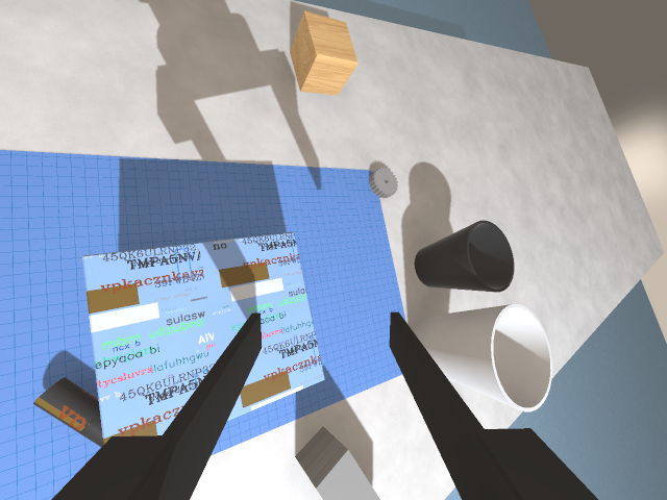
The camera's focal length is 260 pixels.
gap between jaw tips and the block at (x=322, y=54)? 0.28 metres.
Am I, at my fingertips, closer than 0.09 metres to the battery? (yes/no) No.
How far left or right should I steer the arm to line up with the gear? 0.08 metres right.
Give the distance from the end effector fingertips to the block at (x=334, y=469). 0.13 metres.
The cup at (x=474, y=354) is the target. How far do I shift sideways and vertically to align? 0.13 metres right, then 0.05 metres down.
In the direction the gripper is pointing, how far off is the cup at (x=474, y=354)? 0.06 metres.
